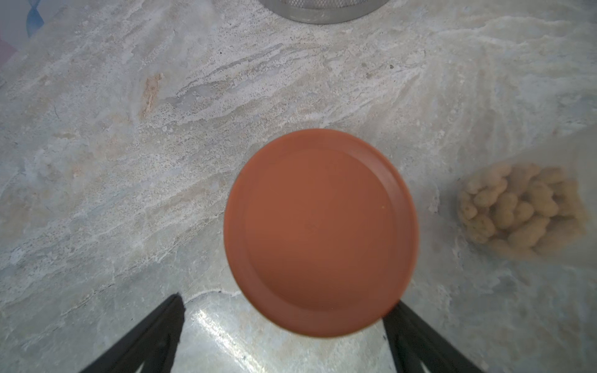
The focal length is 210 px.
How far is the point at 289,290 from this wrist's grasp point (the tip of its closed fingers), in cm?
1.5

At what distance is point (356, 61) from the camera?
23.4cm

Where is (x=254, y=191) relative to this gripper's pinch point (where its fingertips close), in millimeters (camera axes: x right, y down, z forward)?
(-15, -49, 0)

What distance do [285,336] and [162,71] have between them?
0.977 feet

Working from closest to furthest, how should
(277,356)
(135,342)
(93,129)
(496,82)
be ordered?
1. (135,342)
2. (277,356)
3. (496,82)
4. (93,129)

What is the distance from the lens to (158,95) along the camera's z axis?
0.801ft

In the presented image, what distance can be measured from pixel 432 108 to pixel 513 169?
0.284 feet

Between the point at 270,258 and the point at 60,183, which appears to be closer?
the point at 270,258

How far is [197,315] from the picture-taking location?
18.8cm

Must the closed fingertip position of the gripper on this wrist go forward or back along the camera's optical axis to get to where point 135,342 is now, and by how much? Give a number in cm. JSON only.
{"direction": "back", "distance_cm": 2.8}

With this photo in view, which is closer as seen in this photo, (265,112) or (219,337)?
(219,337)

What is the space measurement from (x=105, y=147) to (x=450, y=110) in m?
0.372

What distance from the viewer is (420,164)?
7.96 inches

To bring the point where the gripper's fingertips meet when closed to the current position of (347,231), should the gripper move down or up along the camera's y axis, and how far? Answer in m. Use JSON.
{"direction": "up", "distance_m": 0.033}

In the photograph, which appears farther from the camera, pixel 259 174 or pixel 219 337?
pixel 219 337

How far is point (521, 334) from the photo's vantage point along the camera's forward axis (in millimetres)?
166

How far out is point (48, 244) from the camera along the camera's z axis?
214mm

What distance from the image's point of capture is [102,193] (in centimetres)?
22.2

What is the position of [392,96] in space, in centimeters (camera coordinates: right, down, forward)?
(11.4, -8.9, 22.1)

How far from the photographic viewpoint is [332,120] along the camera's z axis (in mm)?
220

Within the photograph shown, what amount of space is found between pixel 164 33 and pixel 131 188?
0.187m

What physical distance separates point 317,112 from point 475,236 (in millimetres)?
174

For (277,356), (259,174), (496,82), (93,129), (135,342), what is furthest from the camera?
(93,129)

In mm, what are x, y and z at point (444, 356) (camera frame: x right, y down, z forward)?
(46, 45, 60)

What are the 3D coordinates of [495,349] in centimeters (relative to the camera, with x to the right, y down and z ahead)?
(16.7, 12.0, 16.5)

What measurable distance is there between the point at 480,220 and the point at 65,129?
1.405 ft

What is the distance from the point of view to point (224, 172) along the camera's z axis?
217 millimetres
